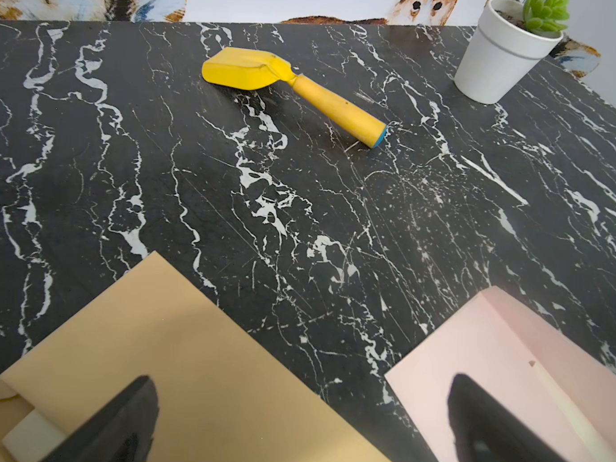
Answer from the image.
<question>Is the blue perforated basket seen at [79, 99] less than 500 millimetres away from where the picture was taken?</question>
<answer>no blue perforated basket in view</answer>
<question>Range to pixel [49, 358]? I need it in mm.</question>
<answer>161</answer>
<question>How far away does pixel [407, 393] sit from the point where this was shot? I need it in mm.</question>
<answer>193</answer>
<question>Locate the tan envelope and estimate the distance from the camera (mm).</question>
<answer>[186, 355], 177 millimetres</answer>
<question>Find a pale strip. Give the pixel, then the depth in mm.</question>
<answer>[571, 414], 209 millimetres</answer>
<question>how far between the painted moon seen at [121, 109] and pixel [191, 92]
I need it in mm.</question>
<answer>no painted moon in view</answer>
